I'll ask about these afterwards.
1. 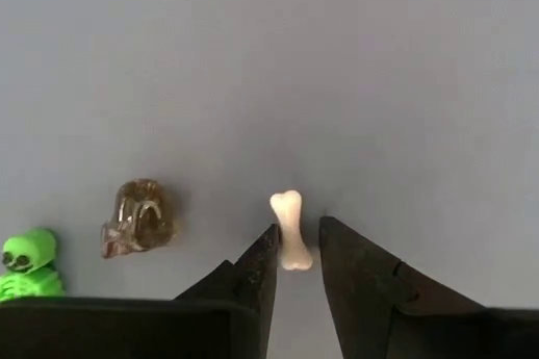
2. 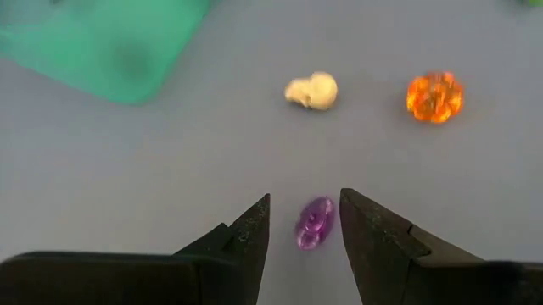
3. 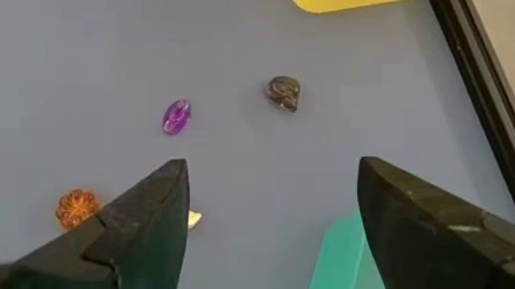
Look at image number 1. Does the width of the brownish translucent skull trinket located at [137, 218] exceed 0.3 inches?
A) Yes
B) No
A
